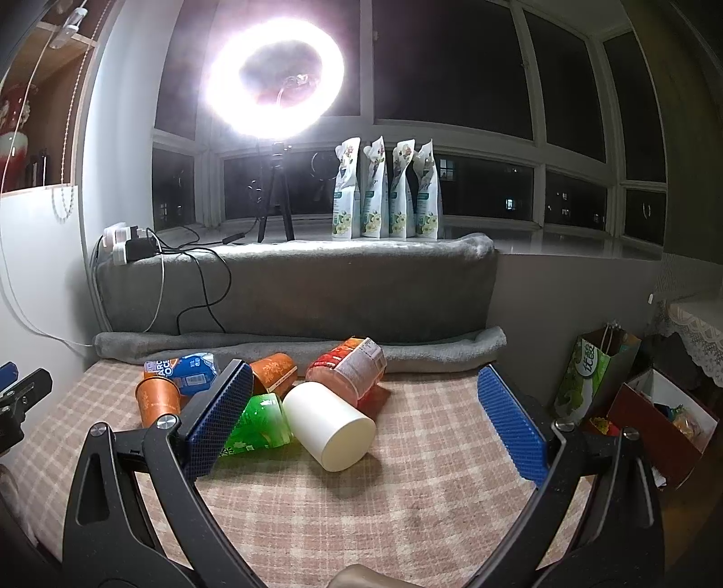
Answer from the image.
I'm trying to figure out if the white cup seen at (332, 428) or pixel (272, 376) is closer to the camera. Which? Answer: the white cup seen at (332, 428)
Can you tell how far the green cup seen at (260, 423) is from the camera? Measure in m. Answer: 0.259 m
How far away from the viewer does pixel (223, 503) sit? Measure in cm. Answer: 19.2 cm
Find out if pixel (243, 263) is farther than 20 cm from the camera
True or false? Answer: true
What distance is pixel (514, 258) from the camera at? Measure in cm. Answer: 44.8 cm
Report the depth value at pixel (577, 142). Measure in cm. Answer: 105.8 cm
